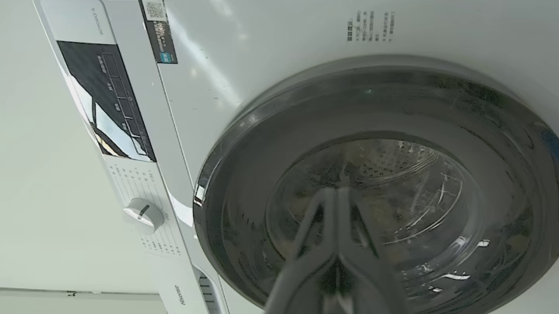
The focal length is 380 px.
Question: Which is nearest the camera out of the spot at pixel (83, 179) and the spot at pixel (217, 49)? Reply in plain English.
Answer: Comparing the spot at pixel (83, 179) with the spot at pixel (217, 49), the nearer to the camera is the spot at pixel (217, 49).

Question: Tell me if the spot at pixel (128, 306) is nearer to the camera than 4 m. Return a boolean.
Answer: true

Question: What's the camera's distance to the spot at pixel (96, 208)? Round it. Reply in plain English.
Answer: The spot at pixel (96, 208) has a depth from the camera of 1.4 m.

